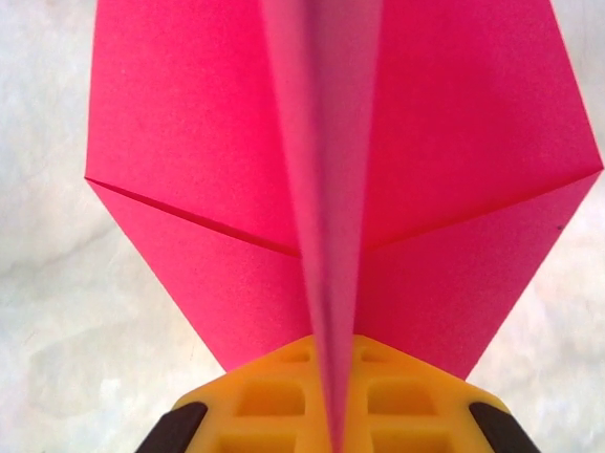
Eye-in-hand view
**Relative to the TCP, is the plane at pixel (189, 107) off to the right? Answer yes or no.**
no

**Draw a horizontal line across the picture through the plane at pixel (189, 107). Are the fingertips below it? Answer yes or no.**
yes

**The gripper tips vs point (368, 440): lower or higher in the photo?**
higher

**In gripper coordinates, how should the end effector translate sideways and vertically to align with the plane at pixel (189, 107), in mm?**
44 millimeters to the left, 44 millimeters up

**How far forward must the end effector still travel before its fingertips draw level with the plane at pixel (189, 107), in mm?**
56 millimeters

